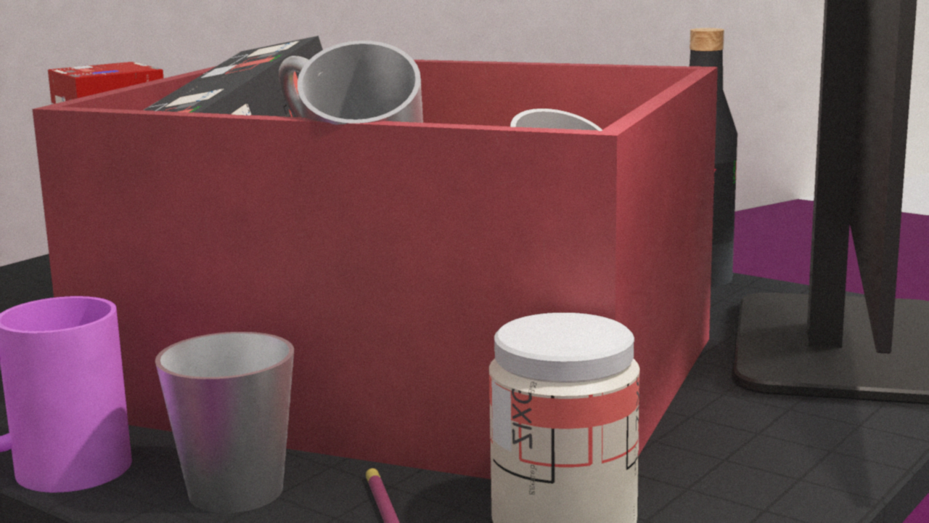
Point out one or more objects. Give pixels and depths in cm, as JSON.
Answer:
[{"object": "cup", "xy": [229, 416], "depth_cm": 73.1}]

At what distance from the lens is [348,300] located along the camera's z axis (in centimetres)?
79.6

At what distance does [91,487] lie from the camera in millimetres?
794

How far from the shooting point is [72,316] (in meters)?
0.830

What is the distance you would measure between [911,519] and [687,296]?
6.385 ft

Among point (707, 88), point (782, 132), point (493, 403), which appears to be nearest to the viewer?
point (493, 403)

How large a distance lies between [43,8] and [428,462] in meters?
3.138

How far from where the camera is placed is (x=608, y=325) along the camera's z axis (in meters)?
0.713

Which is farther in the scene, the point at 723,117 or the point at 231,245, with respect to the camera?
the point at 723,117

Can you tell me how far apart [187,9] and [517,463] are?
3360 mm

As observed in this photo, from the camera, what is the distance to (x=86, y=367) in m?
0.776

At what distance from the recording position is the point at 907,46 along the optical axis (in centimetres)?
65.6

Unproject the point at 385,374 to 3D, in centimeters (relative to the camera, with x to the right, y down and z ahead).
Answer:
(-5.0, 7.1, 80.1)

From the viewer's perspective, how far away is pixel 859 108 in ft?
3.017

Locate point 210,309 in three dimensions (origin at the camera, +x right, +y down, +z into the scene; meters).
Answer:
(-0.167, 0.031, 0.837)

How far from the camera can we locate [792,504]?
75.1cm

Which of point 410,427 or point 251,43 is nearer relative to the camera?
point 410,427

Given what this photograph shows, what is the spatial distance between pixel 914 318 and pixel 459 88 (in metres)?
0.417
